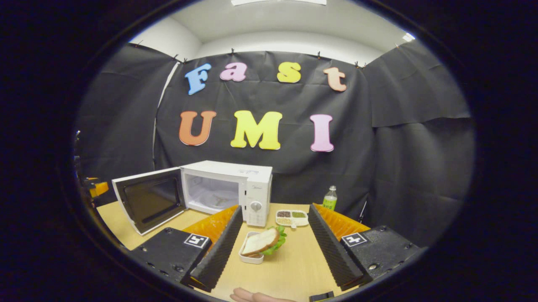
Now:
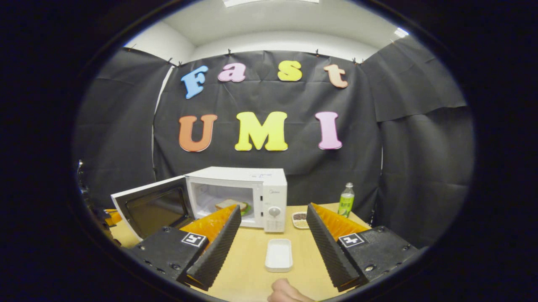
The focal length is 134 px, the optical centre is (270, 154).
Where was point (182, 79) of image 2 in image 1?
[186, 75]
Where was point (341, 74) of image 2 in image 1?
[341, 78]
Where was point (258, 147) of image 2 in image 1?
[252, 144]
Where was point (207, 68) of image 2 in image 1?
[210, 66]
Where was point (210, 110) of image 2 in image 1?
[210, 106]
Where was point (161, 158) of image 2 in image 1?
[161, 150]
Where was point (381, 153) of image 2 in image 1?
[374, 158]
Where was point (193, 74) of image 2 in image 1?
[197, 71]
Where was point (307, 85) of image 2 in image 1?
[304, 87]
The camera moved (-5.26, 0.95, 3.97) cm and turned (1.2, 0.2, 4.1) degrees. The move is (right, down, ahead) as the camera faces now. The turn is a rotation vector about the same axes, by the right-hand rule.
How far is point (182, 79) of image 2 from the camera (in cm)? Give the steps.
Match in image 1: (186, 75)
Lens distortion: too large to triangulate
Depth ≈ 75.0 cm
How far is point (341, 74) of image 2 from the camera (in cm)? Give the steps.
Match in image 1: (341, 78)
Lens distortion: too large to triangulate
Depth ≈ 83.1 cm
